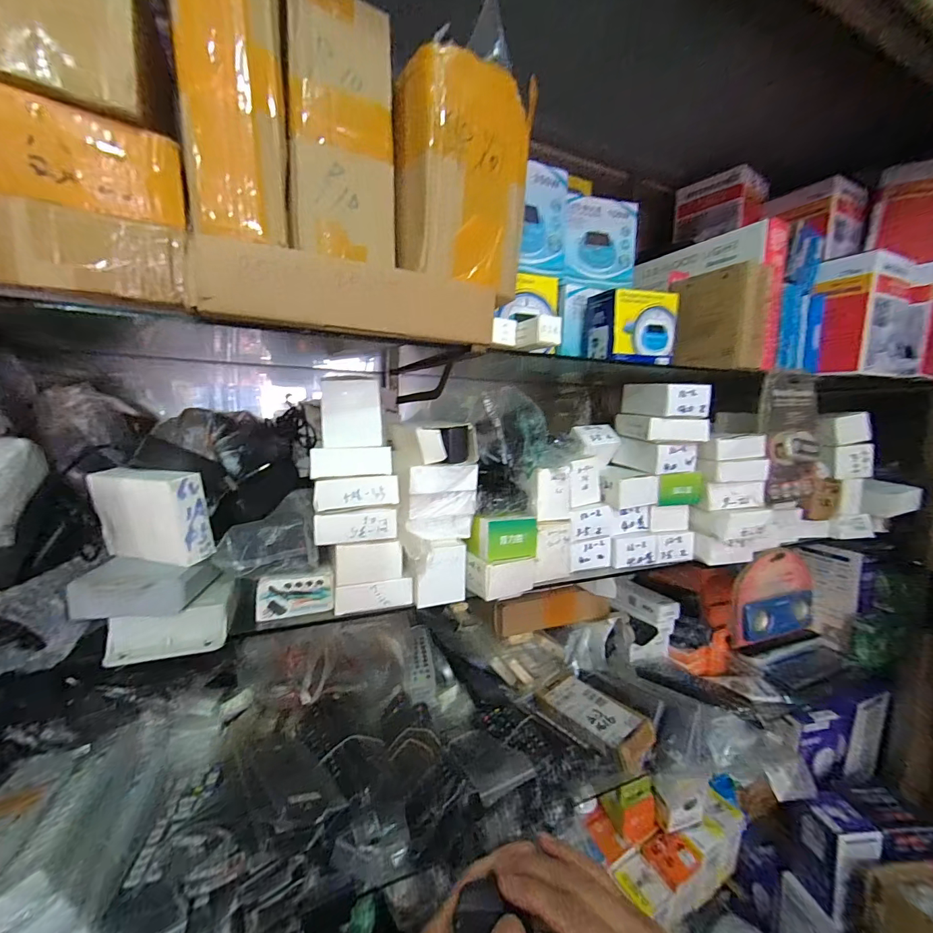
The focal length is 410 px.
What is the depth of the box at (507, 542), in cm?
47.8
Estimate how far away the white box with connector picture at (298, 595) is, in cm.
40.4
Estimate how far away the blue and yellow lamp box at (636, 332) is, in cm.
60.2
